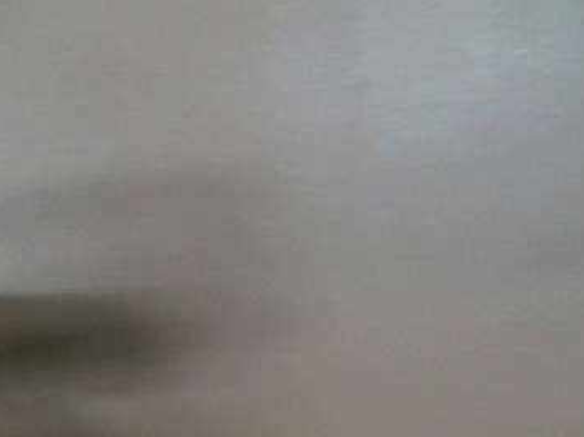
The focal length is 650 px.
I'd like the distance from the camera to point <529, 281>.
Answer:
about 0.48 m
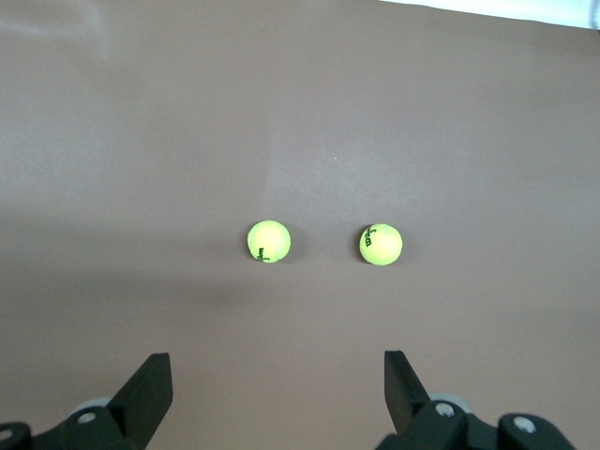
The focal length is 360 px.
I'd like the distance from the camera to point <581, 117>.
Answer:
about 0.62 m
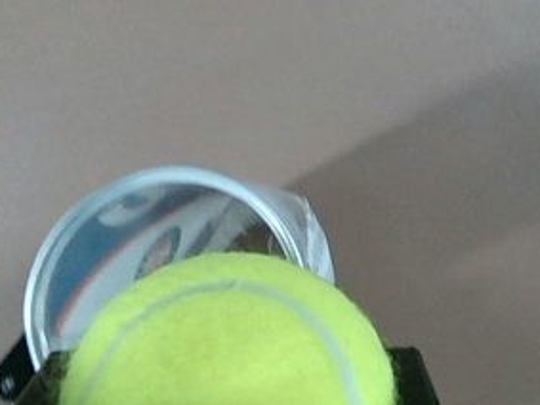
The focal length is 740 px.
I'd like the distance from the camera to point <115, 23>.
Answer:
about 0.39 m
